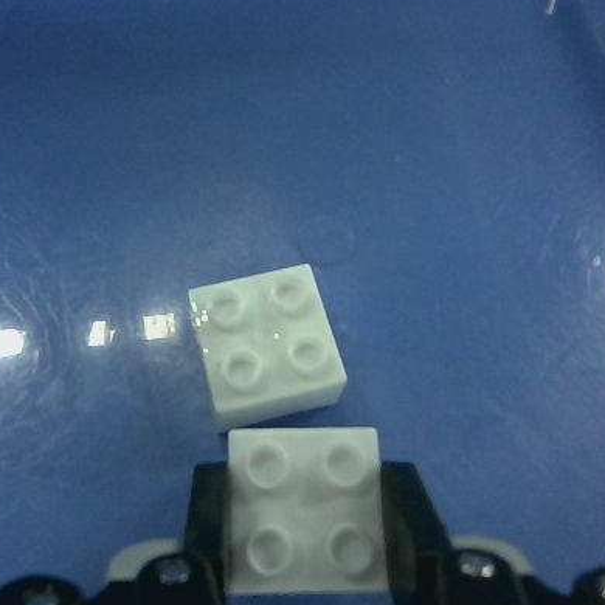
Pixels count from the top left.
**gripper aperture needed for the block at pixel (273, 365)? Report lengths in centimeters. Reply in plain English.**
Measured across, the block at pixel (273, 365) comes to 3.1 cm.

